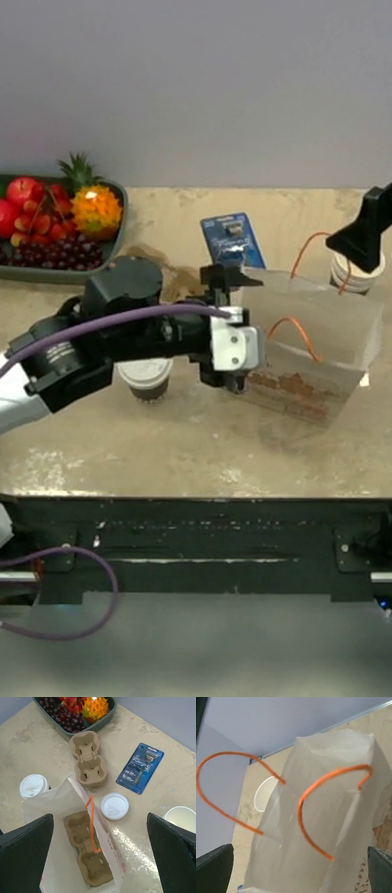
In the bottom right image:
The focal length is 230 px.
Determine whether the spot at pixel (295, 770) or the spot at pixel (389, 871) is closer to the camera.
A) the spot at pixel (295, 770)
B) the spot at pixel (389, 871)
B
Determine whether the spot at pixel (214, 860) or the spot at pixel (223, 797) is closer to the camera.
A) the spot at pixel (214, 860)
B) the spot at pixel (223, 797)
A
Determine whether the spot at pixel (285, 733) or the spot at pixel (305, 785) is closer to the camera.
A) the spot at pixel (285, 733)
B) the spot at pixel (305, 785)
B
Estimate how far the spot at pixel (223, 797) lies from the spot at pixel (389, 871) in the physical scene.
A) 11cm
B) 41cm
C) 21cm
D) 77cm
D
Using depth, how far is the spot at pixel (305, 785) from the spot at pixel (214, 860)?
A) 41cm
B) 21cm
B
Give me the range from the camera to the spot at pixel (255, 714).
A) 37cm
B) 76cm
B
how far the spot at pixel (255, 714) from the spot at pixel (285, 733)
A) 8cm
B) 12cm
B
